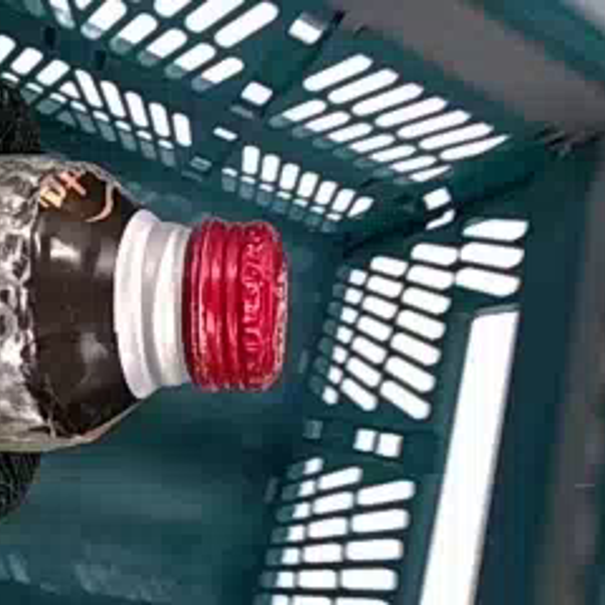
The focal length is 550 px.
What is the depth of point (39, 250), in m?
0.12
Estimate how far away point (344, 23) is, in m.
0.21
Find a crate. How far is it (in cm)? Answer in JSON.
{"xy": [442, 132], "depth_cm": 25.4}
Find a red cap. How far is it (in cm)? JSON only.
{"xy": [235, 303], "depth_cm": 12.7}
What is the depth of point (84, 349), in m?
0.12
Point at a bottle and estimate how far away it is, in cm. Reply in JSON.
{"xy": [8, 303], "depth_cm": 11.7}
